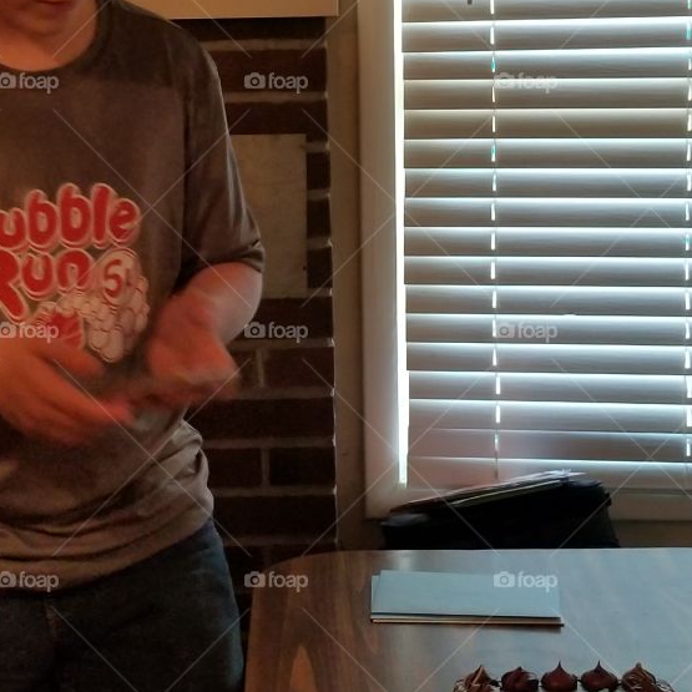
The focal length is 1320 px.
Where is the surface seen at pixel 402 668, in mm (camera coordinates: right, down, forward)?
(53, 311, 1292)

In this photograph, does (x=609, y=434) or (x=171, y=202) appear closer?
(x=171, y=202)

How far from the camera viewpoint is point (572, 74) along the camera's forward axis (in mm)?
2145

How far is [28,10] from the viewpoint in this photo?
1.31 metres

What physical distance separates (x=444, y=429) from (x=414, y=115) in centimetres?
53

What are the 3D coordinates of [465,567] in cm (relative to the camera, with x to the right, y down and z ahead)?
(14, 26, 160)

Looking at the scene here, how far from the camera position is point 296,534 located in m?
2.14

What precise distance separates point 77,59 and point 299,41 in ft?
2.42

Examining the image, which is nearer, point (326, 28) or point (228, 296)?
point (228, 296)

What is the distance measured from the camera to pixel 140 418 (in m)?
1.34

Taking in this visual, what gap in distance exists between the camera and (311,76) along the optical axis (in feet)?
6.68

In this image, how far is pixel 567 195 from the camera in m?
2.16

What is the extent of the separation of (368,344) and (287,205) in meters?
0.30

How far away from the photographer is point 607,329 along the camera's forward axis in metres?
2.20

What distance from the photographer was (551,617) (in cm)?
142

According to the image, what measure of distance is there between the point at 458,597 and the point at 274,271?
76 centimetres

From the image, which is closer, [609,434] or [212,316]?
[212,316]

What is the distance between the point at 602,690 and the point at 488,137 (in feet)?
3.78

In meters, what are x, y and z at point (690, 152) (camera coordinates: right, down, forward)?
(0.55, -0.31, 2.15)

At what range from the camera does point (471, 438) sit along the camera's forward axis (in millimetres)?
2243

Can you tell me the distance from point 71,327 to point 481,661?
1.73 ft
